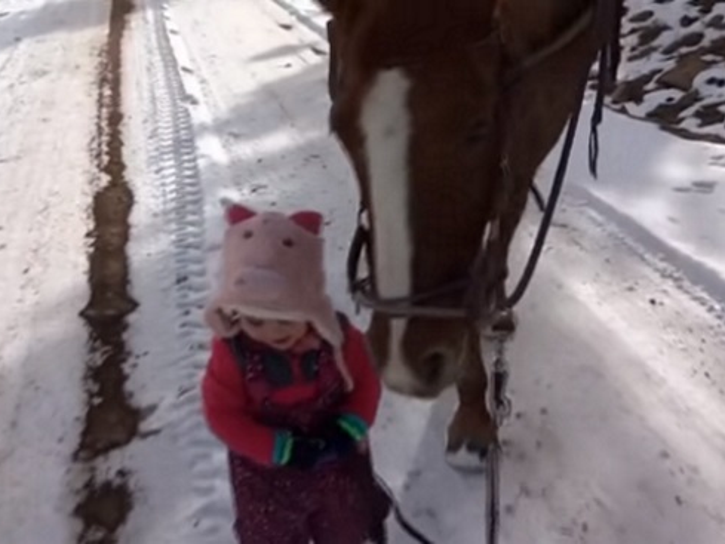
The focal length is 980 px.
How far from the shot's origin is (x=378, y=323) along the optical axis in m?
2.15

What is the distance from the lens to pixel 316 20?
986 centimetres

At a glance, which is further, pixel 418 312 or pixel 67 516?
pixel 67 516

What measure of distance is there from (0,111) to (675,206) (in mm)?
5157

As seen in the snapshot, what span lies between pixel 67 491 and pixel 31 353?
39.1 inches

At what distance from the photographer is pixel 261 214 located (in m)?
2.17

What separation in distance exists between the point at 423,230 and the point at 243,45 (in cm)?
759

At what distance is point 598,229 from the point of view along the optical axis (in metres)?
4.56

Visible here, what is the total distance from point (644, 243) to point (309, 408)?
257cm

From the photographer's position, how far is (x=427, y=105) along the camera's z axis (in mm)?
1941

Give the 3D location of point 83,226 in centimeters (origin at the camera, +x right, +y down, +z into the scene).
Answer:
(-144, -24, 504)

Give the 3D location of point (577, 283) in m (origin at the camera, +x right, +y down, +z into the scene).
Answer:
(0.89, 0.05, 4.10)

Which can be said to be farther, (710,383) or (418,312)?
(710,383)

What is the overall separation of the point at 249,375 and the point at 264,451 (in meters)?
0.17

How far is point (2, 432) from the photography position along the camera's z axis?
3.41m

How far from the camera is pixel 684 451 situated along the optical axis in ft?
10.1

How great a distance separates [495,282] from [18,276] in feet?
9.92

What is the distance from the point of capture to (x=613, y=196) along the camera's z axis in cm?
488

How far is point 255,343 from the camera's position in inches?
85.5

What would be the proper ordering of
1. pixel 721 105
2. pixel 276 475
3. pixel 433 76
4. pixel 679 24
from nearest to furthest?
pixel 433 76 → pixel 276 475 → pixel 721 105 → pixel 679 24

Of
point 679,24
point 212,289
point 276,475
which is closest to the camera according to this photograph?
point 276,475

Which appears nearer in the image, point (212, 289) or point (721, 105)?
point (212, 289)

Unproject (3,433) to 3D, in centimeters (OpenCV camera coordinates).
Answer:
(-125, 56, 340)
